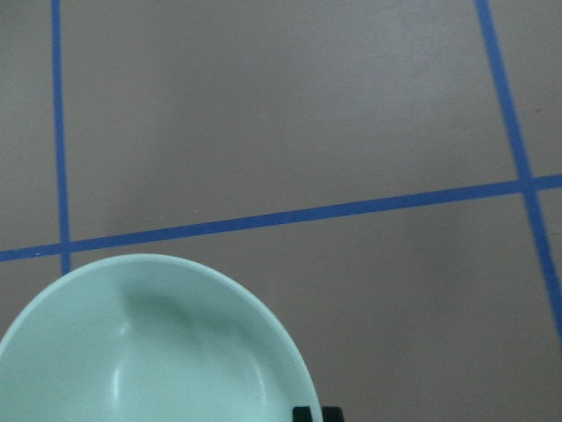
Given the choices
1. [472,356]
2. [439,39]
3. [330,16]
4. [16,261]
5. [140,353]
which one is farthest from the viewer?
[16,261]

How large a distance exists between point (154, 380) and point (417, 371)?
199mm

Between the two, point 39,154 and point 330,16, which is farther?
point 39,154

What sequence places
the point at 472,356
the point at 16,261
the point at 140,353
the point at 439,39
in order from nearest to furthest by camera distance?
1. the point at 140,353
2. the point at 472,356
3. the point at 439,39
4. the point at 16,261

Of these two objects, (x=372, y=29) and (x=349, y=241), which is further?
(x=372, y=29)

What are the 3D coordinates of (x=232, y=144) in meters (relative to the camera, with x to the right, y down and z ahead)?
(-0.043, -0.057, 0.355)

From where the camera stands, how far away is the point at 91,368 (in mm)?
190

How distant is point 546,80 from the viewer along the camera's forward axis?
0.313 m

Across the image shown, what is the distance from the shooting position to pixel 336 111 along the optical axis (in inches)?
13.44

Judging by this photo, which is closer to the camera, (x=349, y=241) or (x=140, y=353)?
(x=140, y=353)

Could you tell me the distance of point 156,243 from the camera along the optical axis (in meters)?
0.356

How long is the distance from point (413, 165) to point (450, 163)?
0.028 metres

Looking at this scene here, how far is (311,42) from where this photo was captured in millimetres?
355

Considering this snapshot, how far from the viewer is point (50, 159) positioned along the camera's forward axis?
0.390 m

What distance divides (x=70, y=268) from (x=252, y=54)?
25.6 centimetres

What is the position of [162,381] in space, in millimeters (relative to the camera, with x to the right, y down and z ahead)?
(-57, 82, 192)

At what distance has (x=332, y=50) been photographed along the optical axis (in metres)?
0.350

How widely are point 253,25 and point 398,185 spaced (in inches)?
7.67

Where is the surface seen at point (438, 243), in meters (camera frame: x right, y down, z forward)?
(0.121, 0.026, 0.311)

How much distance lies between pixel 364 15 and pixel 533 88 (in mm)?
148

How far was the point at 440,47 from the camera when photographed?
33.3 cm

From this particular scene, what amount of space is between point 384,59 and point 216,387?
0.283 metres

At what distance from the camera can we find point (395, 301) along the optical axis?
311mm
